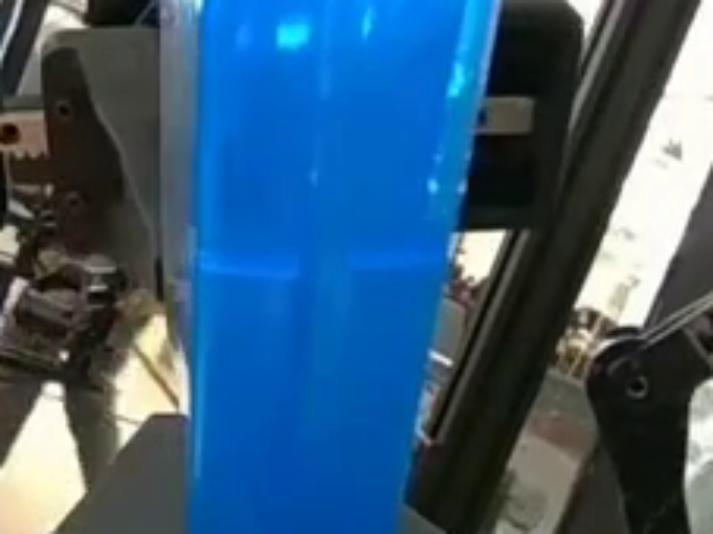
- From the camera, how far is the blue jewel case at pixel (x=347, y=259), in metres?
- Its depth is about 0.059 metres.
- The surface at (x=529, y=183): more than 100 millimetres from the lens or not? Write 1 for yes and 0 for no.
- 1
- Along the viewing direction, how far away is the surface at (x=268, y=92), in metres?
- The camera is 0.055 metres from the surface at (x=268, y=92).
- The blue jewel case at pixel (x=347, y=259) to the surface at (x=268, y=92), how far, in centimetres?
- 1.1 centimetres or so.
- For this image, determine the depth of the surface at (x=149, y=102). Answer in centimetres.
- 24.6 centimetres or so.
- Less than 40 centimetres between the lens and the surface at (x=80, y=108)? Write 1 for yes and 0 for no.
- 1
